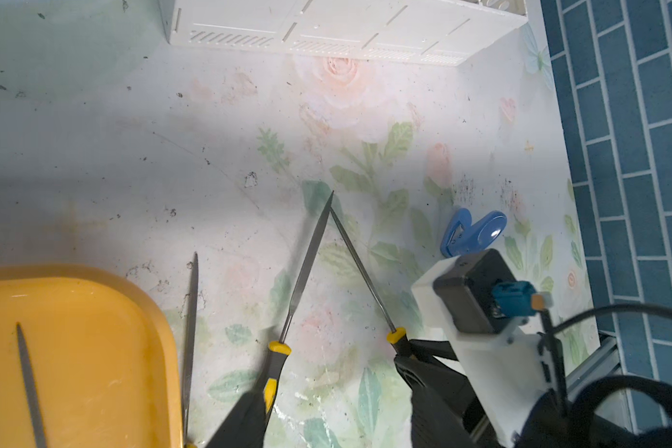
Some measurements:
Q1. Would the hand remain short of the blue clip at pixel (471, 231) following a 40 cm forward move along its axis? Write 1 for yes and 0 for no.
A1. 0

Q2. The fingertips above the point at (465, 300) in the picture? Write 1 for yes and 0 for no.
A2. 0.

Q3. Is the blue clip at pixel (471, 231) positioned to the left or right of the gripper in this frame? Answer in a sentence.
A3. The lateral correction needed for the blue clip at pixel (471, 231) is to the right.

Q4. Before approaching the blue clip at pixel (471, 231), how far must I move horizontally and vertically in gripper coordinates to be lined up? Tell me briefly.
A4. Move 14.1 cm right and 8.4 cm down.

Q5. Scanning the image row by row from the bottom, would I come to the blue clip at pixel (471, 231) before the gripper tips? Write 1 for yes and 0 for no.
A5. 0.

